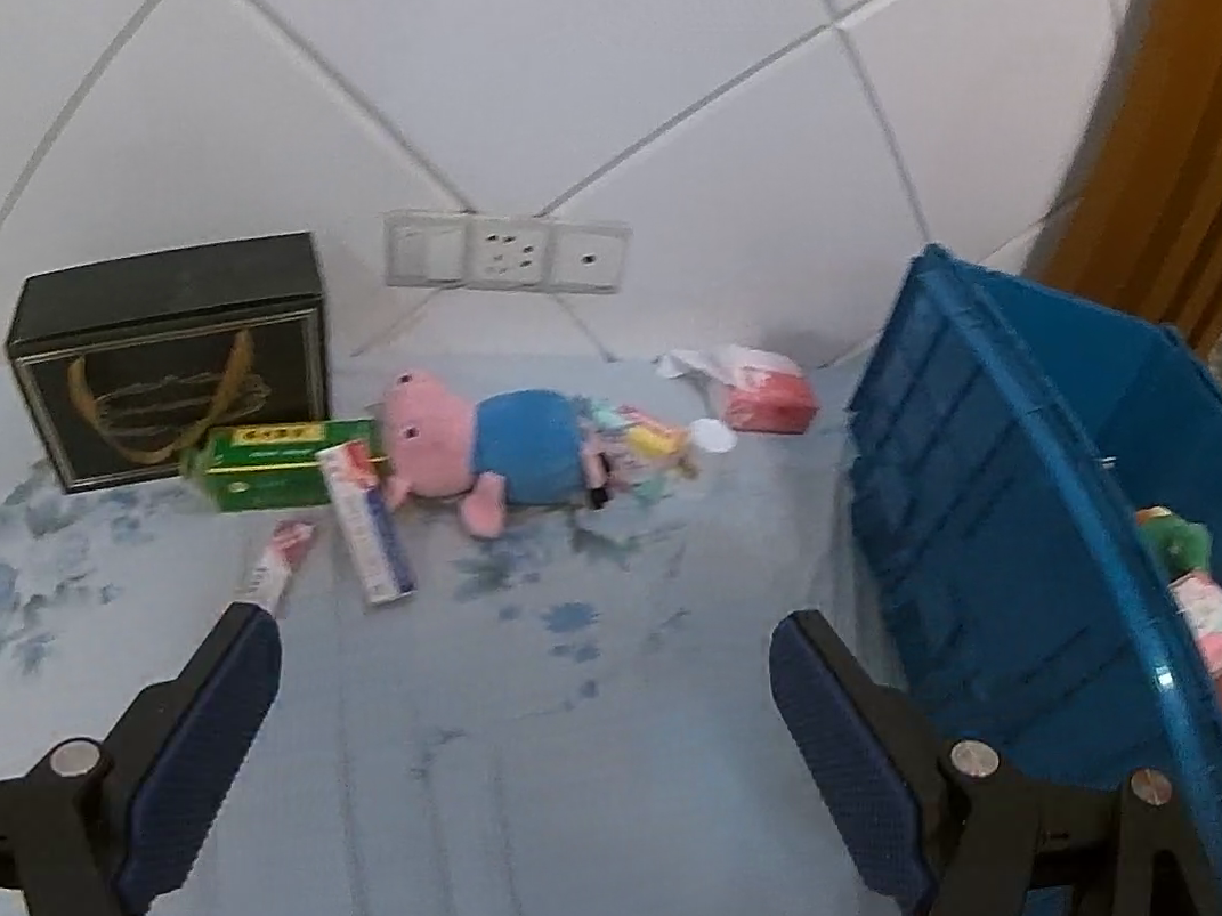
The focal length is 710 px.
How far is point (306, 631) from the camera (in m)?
0.52
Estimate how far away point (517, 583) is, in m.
0.59
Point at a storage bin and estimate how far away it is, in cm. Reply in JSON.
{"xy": [979, 518], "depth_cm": 41.4}
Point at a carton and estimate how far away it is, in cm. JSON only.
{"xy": [272, 465], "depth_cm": 57.4}
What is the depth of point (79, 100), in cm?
51.9
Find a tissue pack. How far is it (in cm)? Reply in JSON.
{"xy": [769, 395], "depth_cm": 74.1}
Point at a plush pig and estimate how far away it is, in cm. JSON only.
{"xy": [488, 451], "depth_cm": 59.0}
